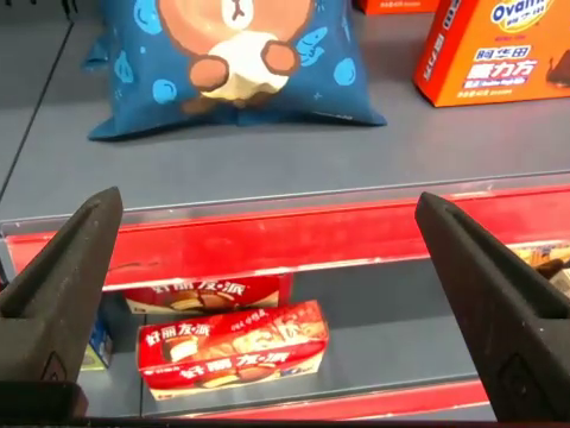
(1) Depth to the red carton at [227, 345], please.
Solution: around 47.2 centimeters
(2) Tell me how long the red carton at [227, 345] is, end to end.
Solution: around 23.2 centimeters
(3) Roughly how far is the orange box at [525, 48] from the red carton at [227, 345] in the actual scene?
Solution: around 40.3 centimeters
